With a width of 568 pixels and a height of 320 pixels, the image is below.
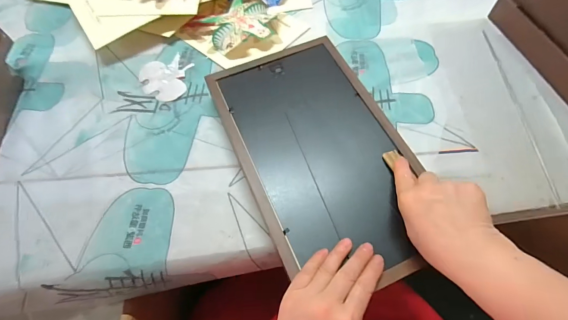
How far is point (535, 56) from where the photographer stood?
0.501 meters

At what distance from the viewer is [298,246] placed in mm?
339

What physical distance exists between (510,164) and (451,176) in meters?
0.084

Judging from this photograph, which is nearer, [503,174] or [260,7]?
[503,174]

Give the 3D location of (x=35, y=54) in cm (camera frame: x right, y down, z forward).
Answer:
(-44.8, -18.9, 55.7)

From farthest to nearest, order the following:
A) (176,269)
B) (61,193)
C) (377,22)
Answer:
(377,22), (61,193), (176,269)

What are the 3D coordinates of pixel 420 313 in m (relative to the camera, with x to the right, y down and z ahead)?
(0.209, 0.235, 0.474)

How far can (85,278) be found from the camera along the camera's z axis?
0.371 meters

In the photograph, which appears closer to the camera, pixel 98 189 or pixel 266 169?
pixel 266 169

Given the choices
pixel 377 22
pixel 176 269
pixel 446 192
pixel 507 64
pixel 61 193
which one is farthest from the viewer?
pixel 377 22

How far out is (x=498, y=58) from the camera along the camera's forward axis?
51.6 cm

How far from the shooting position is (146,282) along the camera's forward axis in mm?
384

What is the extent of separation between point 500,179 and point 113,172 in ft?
1.737

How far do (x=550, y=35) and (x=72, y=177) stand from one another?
2.407ft

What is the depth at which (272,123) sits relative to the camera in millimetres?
418

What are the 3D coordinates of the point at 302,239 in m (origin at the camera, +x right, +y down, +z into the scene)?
(0.020, 0.088, 0.343)

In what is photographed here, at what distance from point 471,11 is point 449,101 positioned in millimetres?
231

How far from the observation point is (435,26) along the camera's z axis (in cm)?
56.1

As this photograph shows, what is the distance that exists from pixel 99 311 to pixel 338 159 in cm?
49.8

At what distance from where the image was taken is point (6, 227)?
40.3cm

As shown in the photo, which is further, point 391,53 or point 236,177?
point 391,53

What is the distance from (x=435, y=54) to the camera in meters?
0.523

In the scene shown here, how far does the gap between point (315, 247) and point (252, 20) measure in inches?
16.17
